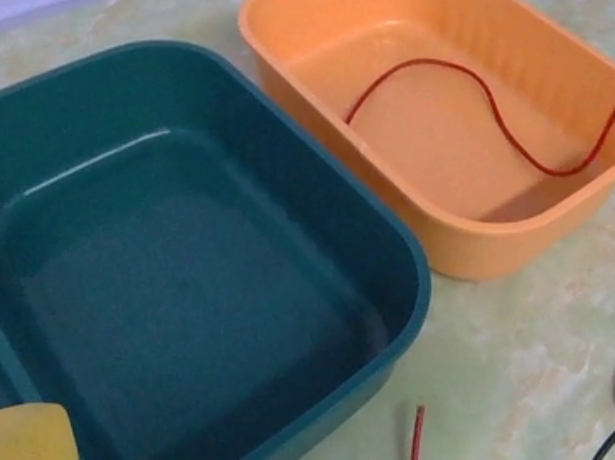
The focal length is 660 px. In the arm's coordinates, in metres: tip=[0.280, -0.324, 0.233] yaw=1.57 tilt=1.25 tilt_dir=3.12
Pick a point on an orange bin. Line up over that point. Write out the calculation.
Orange bin: at (563, 219)
Going straight down, the gripper lands: below the image
Gap right in the image ≈ 0.089 m
Gap up in the image ≈ 0.170 m
Image right, in the arm's axes = (cos(yaw), sin(yaw)) = (cos(1.57), sin(1.57)) = (0.001, 1.000)
Image up, in the arm's axes = (-sin(yaw), cos(yaw)) = (-1.000, 0.001)
Move = gap right · image right + gap up · image up = 0.089 · (0.001, 1.000) + 0.170 · (-1.000, 0.001) = (-0.170, 0.089) m
Goal = tip + move = (0.280, -0.324) + (-0.170, 0.089) = (0.110, -0.235) m
Distance to move = √((-0.170)² + 0.089²) = 0.192 m
Lined up before the move (within 0.02 m)? 0.192 ≥ 0.02, so no
